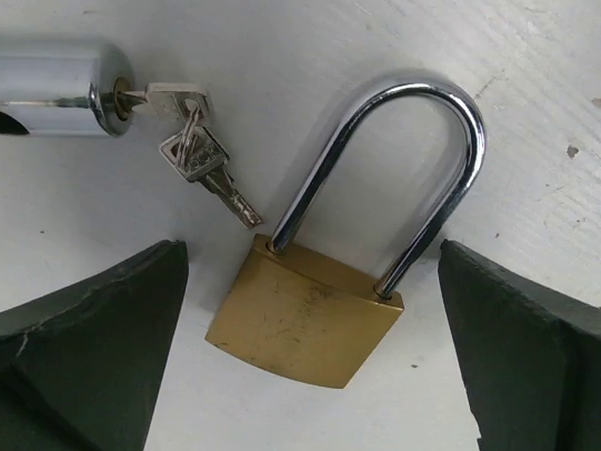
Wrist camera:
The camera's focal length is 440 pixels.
Q: Is the padlock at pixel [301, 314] or the steel shackle located closer to the gripper's fingertips?
A: the padlock
Q: Which way, right or left, should the small key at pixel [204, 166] be shifted to be centred horizontally in the image?
A: right
Q: If the robot picked up the steel shackle, which way would it have to carry it in the image to reach the small key, down or up?
A: down
